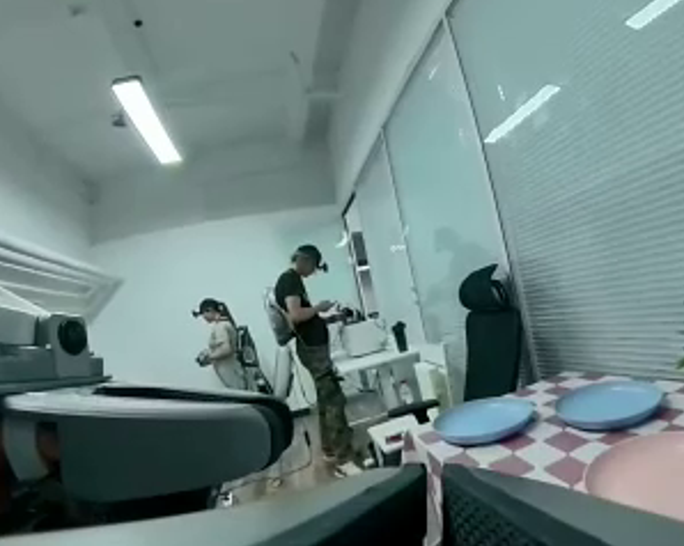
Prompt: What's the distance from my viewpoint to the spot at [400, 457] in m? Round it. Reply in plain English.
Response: Relative to the camera, the spot at [400, 457] sits at a depth of 1.5m.

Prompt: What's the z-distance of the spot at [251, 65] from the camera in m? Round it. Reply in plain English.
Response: The estimated depth of the spot at [251, 65] from the camera is 3.0m.

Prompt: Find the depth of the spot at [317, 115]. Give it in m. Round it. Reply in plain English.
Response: From the viewpoint of this photo, the spot at [317, 115] is 4.0m away.

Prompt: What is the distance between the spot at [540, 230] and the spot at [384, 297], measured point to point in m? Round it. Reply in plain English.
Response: Measured point to point, the spot at [540, 230] and the spot at [384, 297] are 2.0m apart.

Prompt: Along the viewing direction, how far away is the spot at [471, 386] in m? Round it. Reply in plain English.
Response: The z-distance from the camera to the spot at [471, 386] is 1.4m.

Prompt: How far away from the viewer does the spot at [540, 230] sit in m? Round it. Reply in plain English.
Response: The spot at [540, 230] sits 1.1m from the camera.

